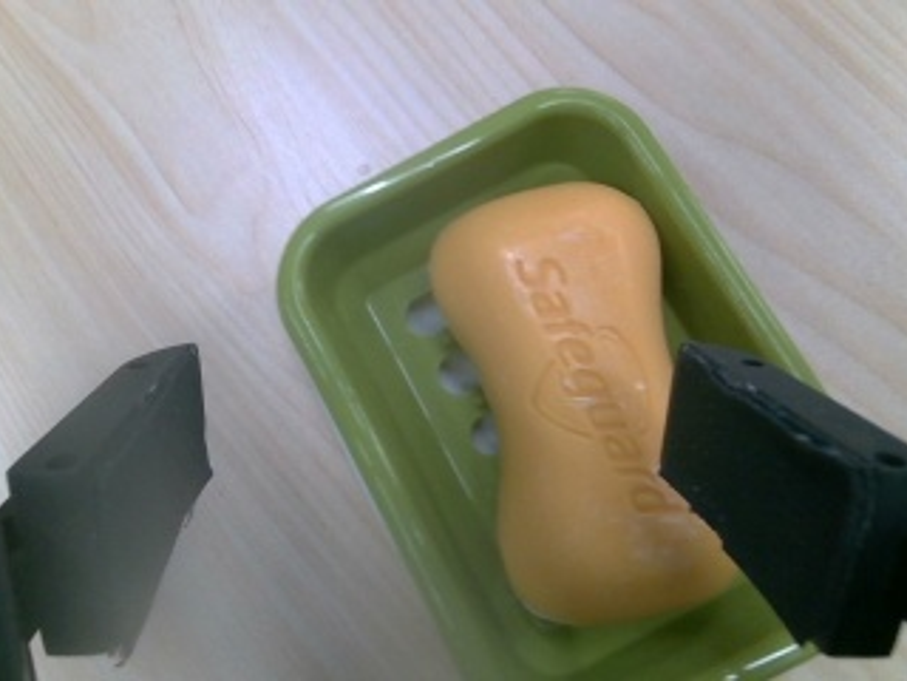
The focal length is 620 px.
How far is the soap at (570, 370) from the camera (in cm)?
12.8
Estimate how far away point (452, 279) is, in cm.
13.4
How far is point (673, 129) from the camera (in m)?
0.17
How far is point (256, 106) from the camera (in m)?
0.19
